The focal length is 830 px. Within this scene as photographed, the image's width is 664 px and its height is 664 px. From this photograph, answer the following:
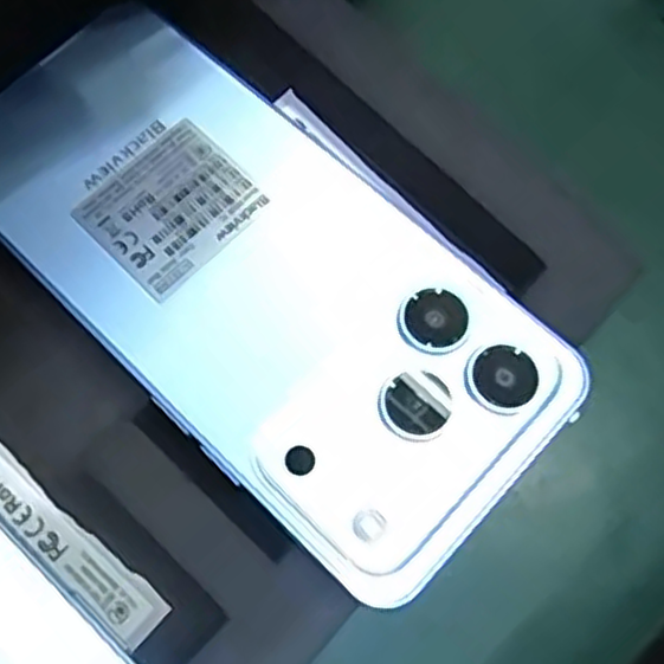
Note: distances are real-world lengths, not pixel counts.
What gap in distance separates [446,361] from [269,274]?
4.7 cm

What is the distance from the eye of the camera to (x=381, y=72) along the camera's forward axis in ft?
0.726

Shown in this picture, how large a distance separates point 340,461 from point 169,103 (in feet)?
0.343

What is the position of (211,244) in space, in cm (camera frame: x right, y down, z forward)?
(-3.1, -2.2, 20.4)

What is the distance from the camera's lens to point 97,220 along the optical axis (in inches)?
8.04

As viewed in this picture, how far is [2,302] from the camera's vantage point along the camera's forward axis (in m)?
0.210

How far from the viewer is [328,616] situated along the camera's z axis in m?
0.187

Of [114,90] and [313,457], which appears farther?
[114,90]

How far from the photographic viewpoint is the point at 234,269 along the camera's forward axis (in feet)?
0.663

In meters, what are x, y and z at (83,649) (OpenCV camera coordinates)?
(-0.053, 0.066, 0.173)

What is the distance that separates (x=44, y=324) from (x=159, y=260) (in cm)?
3.7

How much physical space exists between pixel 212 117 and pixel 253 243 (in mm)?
39

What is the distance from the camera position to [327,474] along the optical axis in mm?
186

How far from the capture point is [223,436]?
18.7 centimetres

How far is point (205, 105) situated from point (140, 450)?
93 mm

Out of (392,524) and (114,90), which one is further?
(114,90)

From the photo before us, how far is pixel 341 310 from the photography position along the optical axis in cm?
19.9

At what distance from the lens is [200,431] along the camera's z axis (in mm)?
188

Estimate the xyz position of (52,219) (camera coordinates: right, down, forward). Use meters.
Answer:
(-0.071, -0.028, 0.204)

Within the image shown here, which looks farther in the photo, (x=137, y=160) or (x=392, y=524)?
(x=137, y=160)
